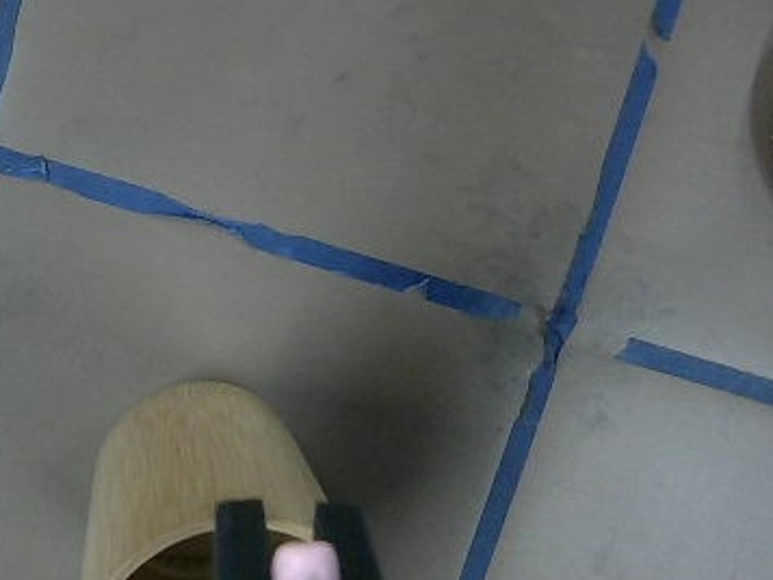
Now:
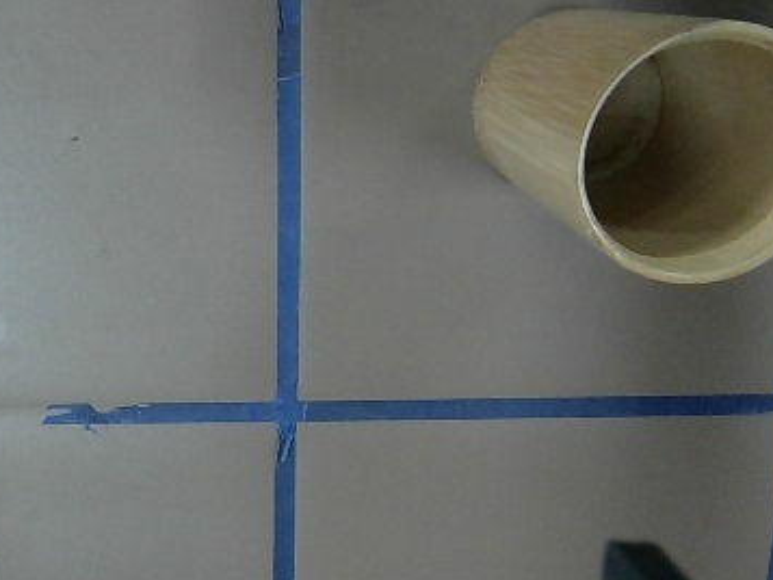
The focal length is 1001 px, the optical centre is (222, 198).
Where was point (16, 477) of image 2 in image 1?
out of view
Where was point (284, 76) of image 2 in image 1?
out of view
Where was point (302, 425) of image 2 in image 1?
out of view
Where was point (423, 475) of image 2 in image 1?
out of view
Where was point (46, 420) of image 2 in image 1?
out of view
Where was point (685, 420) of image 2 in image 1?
out of view
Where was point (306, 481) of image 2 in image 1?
out of view
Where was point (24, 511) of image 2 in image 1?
out of view
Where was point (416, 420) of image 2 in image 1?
out of view
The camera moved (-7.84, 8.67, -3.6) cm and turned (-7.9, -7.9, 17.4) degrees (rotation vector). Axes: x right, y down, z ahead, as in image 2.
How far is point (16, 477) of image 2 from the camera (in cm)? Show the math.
Same point in image 1: out of view, so can't triangulate
Depth by eye ≈ 47.3 cm
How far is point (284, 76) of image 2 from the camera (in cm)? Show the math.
Same point in image 1: out of view, so can't triangulate
Depth by eye ≈ 42.9 cm
